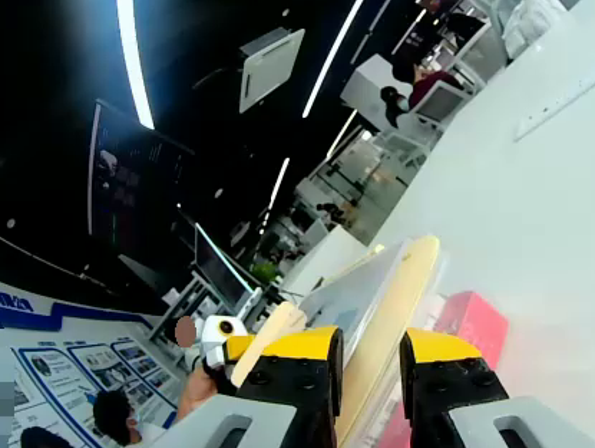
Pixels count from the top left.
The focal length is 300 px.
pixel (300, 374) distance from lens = 80 millimetres.
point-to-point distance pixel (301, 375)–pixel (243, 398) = 18 millimetres.
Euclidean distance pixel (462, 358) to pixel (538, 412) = 31 millimetres.
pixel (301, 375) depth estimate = 79 millimetres.
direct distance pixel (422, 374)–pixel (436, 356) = 9 millimetres.
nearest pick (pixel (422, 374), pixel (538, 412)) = Pixel (538, 412).
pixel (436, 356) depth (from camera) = 78 millimetres.
